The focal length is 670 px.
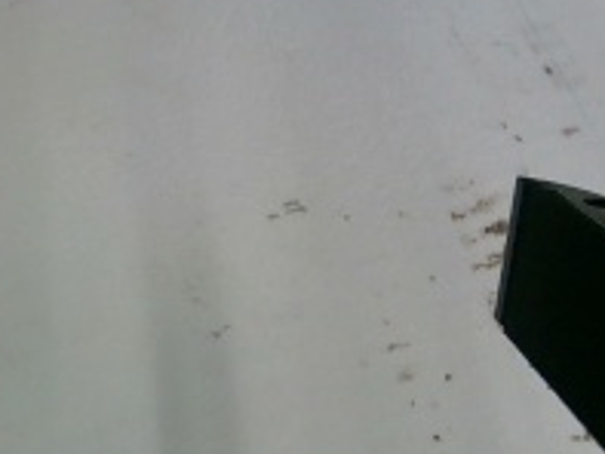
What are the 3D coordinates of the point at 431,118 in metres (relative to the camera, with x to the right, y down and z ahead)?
(0.053, -0.047, 0.298)

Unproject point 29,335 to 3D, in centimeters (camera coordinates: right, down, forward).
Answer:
(-10.0, 4.1, 23.4)

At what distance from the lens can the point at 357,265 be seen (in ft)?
0.873

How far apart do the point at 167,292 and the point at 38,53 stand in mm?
127

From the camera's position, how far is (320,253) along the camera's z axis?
0.266 meters

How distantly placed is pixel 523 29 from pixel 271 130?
131 millimetres

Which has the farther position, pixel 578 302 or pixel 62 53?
pixel 62 53

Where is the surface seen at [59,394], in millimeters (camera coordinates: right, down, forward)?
(-85, 60, 229)

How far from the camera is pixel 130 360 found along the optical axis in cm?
23.8

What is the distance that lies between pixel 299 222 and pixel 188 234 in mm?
44

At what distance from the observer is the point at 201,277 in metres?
0.254

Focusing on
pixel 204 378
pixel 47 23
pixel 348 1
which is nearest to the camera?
pixel 204 378

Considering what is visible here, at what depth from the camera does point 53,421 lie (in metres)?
0.225

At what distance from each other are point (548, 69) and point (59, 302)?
234 mm

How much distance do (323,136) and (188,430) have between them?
13.0 cm

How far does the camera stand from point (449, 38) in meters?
0.317

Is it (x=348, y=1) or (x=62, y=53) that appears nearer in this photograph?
(x=62, y=53)

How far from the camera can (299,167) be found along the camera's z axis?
279 mm

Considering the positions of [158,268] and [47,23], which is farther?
[47,23]

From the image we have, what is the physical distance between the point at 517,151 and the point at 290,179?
96 mm

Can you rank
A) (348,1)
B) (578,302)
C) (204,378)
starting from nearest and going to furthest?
(578,302)
(204,378)
(348,1)

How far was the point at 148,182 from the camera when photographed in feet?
0.870

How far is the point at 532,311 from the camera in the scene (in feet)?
0.346
